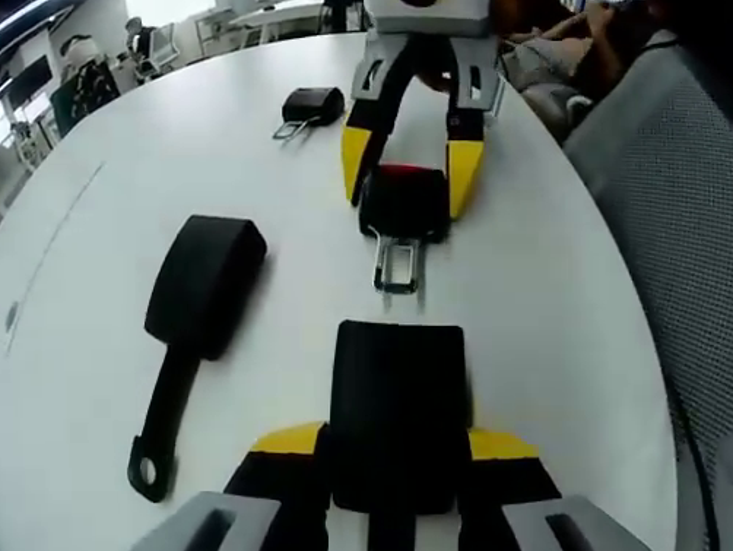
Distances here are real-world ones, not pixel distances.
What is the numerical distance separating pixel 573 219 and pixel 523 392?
0.13 metres

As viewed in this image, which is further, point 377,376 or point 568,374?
point 568,374

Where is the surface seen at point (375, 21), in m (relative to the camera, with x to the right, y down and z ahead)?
(0.002, -0.172, 0.157)

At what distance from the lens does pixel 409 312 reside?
0.492 feet

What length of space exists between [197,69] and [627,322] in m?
0.78

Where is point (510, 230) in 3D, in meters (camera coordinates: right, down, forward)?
(0.089, -0.029, 0.176)

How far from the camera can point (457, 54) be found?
0.16 m

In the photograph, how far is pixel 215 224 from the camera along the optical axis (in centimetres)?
15.1

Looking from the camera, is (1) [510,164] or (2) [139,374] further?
(1) [510,164]

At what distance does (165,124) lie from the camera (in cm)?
31.6

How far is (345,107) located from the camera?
10.93 inches

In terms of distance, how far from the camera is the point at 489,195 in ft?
0.64

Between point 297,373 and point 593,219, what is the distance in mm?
221

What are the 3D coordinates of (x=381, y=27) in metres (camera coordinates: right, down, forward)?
(0.007, -0.172, 0.164)

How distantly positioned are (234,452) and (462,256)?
0.15 metres

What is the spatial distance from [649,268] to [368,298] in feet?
0.66

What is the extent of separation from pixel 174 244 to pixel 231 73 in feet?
1.42

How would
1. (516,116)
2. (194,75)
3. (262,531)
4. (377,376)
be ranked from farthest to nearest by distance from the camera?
(194,75) > (516,116) > (377,376) > (262,531)

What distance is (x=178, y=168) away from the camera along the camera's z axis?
0.795 feet

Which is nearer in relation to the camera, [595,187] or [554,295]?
[554,295]

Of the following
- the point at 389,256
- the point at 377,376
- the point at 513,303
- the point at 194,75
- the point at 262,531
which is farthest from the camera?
the point at 194,75

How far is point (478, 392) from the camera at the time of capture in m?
0.12

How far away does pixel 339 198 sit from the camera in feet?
0.65
